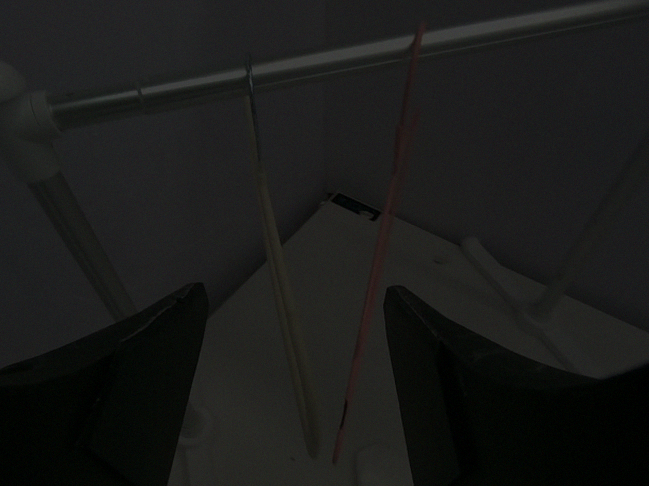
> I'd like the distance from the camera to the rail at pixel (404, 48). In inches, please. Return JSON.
{"value_in": 9.9}
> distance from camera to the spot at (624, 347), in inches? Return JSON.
{"value_in": 26.6}
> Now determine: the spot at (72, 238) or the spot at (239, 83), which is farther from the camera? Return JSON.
{"value": "spot at (72, 238)"}
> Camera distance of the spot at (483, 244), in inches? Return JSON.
{"value_in": 31.5}
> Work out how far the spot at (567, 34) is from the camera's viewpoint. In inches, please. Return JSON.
{"value_in": 11.0}
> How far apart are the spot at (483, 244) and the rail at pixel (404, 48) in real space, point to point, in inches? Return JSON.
{"value_in": 24.2}
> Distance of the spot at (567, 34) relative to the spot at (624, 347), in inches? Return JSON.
{"value_in": 23.3}
